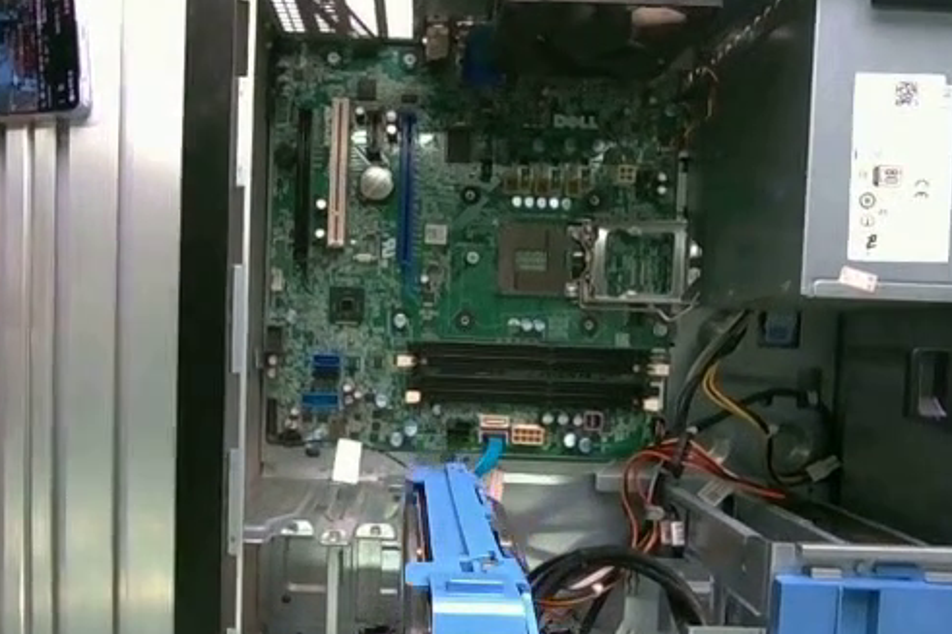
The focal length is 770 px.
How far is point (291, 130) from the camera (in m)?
0.46
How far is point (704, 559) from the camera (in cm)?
39.8
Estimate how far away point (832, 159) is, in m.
0.32
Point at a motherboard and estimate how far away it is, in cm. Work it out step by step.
Location: (479, 262)
Edge pixels: (472, 450), (485, 70)
Span in pixels = sqrt((485 - 472)^2 + (450 - 70)^2) = 380 px
Real span: about 22.5 cm
Depth = focal length * real span / span in pixels = 770 * 22.5 / 380 = 45.6 cm
